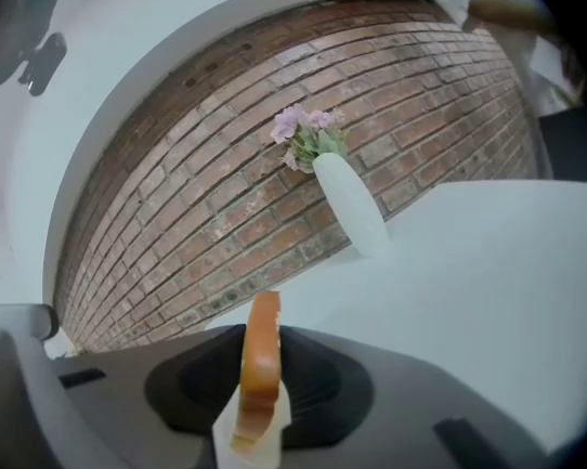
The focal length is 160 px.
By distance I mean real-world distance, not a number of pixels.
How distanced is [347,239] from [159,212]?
514 millimetres

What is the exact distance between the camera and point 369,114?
13.98 inches

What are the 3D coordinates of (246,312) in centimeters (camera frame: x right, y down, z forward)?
(-11.7, 19.9, 37.7)

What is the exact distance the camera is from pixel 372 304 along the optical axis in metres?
0.213

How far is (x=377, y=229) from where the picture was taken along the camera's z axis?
284 millimetres

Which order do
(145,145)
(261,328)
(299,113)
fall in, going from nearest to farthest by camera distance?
(261,328) → (299,113) → (145,145)

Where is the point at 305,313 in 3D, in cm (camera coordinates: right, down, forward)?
(2.5, 14.0, 27.3)

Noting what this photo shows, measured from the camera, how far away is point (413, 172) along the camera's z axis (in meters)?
0.381

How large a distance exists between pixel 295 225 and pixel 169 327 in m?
0.566

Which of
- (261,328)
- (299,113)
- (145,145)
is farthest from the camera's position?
(145,145)

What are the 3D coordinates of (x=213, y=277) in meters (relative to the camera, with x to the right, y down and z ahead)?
(-0.218, 0.119, 0.407)

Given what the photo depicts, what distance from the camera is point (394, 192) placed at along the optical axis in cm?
38.7

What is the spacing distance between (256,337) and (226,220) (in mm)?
342

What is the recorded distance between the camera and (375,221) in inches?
11.10

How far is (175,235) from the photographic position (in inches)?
15.14

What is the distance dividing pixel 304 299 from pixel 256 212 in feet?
0.742

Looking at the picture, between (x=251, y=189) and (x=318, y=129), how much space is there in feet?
0.647

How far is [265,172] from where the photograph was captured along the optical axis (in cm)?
37.2

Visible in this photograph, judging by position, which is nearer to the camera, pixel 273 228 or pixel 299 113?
pixel 299 113

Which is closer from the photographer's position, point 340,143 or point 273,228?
point 340,143

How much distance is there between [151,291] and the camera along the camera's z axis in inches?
16.05

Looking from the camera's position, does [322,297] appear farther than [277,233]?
No

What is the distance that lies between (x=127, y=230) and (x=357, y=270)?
665mm
